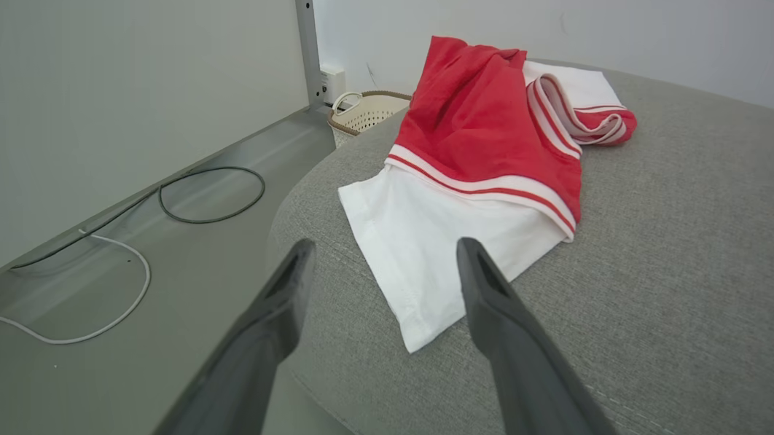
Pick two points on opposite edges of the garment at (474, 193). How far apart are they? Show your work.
Real size ≈ 13.1 cm
Opposite edges: (394, 144), (555, 243)
Size in the image = √((555 - 394)² + (243 - 144)²) = 189 px
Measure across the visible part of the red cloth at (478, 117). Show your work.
Real size ≈ 13.3 cm
Opposite edges: (415, 92), (578, 157)
Size in the image = √((578 - 415)² + (157 - 92)²) = 175 px
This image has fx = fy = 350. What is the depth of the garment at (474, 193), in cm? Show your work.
Distance from the camera = focal length × real size / size in the image = 350 × 13.1 / 189 = 24.3 cm
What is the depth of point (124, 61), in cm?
57.9
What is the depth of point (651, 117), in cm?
30.4
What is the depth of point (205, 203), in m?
0.743
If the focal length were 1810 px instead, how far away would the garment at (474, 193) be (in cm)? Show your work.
Distance from the camera = focal length × real size / size in the image = 1810 × 13.1 / 189 = 125.5 cm
